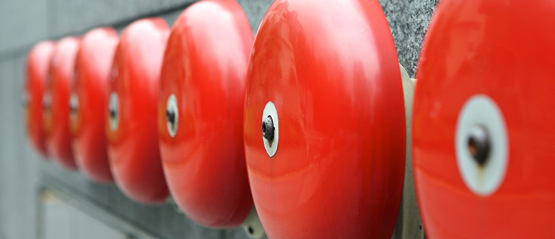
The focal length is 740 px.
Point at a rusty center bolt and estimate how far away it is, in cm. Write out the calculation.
Position in the image: (479, 144)
Edge pixels: (477, 125), (481, 164)
Size in pixels = sqrt((481 - 477)^2 + (164 - 125)^2) = 39 px
Actual size ≈ 1.8 cm
Distance = focal length * actual size / size in pixels = 740 * 1.8 / 39 = 34.2 cm
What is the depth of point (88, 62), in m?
0.895
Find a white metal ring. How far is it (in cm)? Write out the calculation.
Position in the image: (498, 145)
Edge pixels: (479, 94), (485, 196)
Size in pixels = sqrt((485 - 479)^2 + (196 - 94)^2) = 102 px
Actual size ≈ 4.5 cm
Distance = focal length * actual size / size in pixels = 740 * 4.5 / 102 = 32.6 cm
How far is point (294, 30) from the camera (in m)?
0.455
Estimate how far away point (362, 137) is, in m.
0.427
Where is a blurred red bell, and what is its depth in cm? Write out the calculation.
Position in the image: (137, 110)
Edge pixels: (136, 199), (141, 19)
Size in pixels = sqrt((141 - 136)^2 + (199 - 19)^2) = 180 px
Actual size ≈ 18.3 cm
Distance = focal length * actual size / size in pixels = 740 * 18.3 / 180 = 75.2 cm
